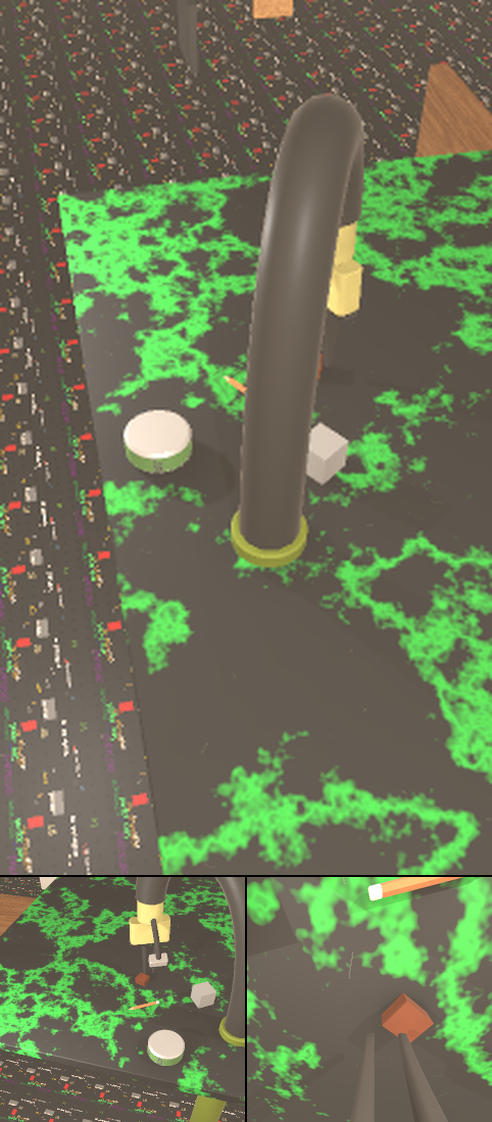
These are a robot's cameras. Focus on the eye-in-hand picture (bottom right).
Camera distance of the block near column 406, row 1018? (Unit: meters)
About 0.115 m

which one closer to camera, pixel column 465, row 882 or pixel column 400, row 1085?
Pixel column 465, row 882

Depth reading at pixel column 464, row 934? (Unit: meters)
About 0.105 m

Depth to pixel column 282, row 1047, please. (Unit: meters)
About 0.162 m

